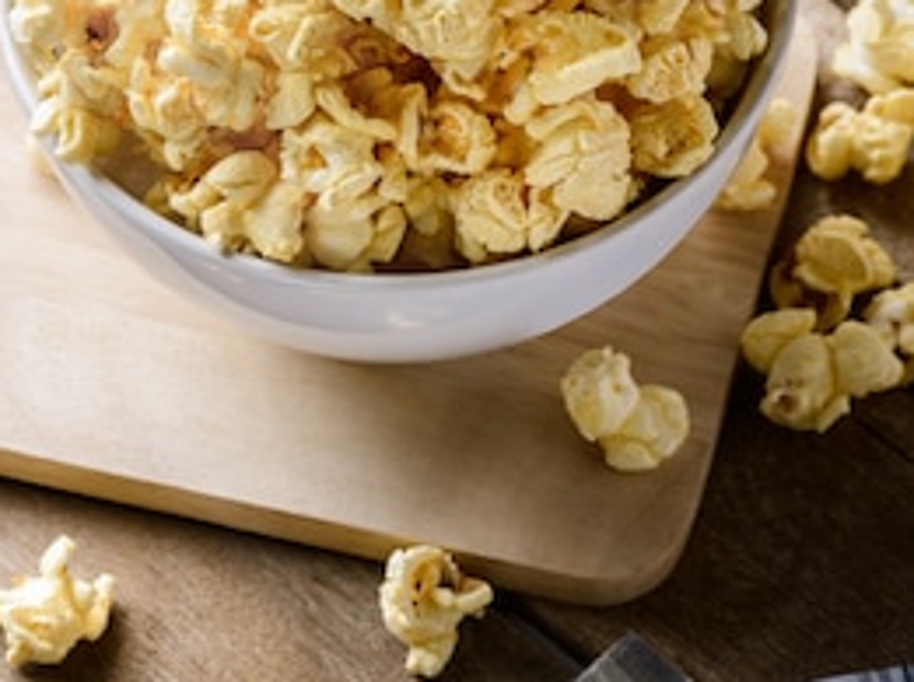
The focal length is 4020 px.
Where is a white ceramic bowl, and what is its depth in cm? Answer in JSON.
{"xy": [428, 292], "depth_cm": 73.3}
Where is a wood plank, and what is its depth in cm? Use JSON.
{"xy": [89, 309], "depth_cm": 81.4}
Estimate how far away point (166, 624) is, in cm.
79.4
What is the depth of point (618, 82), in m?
0.730
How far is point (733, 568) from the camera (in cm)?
79.6
